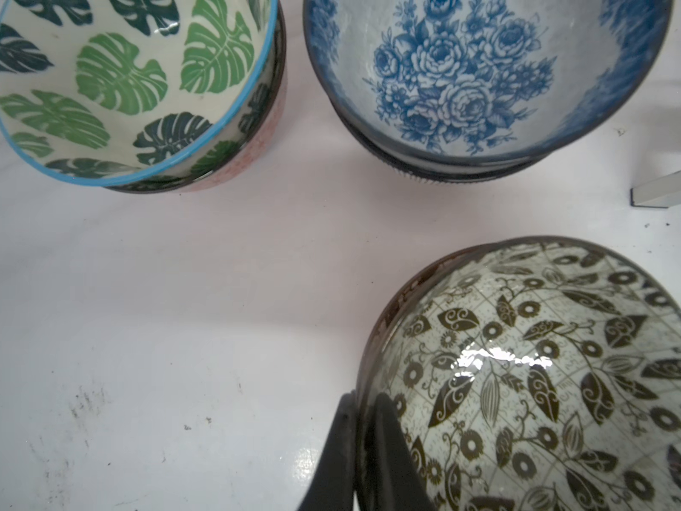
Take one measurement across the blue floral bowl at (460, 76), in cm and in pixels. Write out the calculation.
Actual size: about 9.3 cm
Edge pixels: (324, 91), (634, 91)
Size in pixels = 634 - 324 = 310 px
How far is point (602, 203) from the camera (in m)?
0.16
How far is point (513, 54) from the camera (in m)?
0.13
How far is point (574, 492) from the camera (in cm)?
11.4
